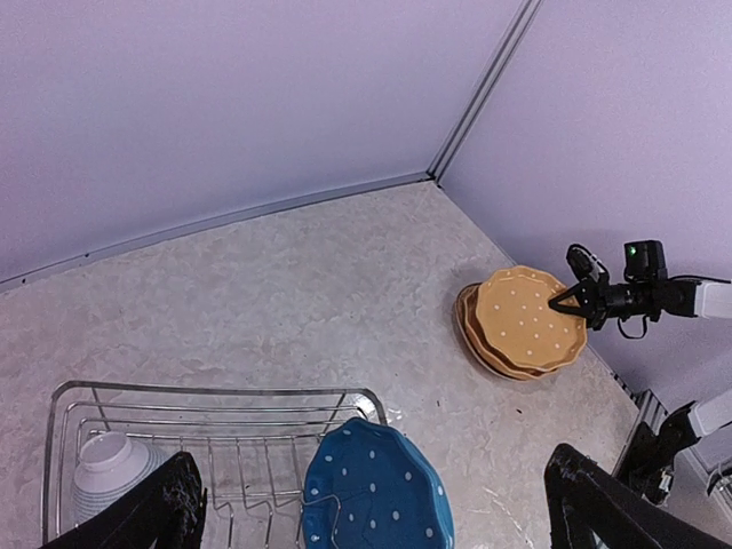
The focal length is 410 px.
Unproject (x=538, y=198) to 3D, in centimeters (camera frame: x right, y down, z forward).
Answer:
(37.1, -16.7, 81.7)

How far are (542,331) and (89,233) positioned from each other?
2.299 ft

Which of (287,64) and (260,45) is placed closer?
(260,45)

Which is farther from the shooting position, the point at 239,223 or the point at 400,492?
the point at 239,223

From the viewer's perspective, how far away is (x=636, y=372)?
75.2cm

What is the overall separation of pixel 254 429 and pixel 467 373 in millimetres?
323

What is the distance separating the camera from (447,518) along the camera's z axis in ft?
0.790

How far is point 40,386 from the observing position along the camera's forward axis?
13.43 inches

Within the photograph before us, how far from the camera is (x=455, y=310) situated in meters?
0.629

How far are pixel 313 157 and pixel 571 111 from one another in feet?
1.705

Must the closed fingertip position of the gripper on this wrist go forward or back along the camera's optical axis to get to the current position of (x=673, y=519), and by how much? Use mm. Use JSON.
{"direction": "back", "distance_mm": 43}

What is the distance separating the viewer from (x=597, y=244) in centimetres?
74.2

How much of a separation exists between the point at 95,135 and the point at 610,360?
40.68 inches

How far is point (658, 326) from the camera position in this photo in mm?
694

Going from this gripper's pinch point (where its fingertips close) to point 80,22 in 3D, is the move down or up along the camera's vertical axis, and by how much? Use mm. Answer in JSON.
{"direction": "up", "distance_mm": 300}

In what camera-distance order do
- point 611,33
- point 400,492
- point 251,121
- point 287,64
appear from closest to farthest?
point 400,492 < point 287,64 < point 251,121 < point 611,33

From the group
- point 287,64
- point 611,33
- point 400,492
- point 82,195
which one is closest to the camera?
point 400,492

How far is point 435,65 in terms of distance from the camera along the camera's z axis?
672 mm

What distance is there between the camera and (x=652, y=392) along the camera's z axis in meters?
0.728

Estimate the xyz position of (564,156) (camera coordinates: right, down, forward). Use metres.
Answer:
(0.406, -0.246, 0.743)

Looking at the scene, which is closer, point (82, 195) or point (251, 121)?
point (82, 195)

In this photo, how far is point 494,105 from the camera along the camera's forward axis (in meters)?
0.824

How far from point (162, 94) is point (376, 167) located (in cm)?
49.0

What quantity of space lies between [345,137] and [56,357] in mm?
568

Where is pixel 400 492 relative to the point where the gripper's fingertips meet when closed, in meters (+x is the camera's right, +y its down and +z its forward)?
(0.024, 0.114, 0.183)

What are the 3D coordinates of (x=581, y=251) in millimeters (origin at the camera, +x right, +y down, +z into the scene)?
(379, -43, 648)

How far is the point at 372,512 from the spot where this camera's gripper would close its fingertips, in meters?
0.251
